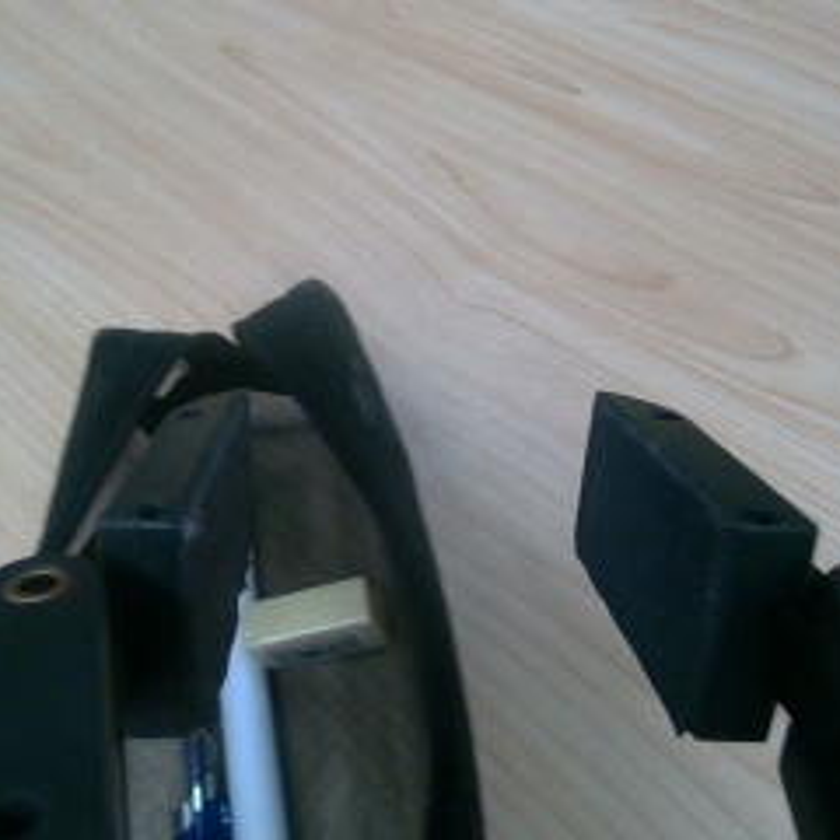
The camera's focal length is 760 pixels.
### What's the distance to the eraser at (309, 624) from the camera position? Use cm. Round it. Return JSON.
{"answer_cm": 18}

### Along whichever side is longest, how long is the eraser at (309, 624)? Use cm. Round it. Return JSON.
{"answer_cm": 3}

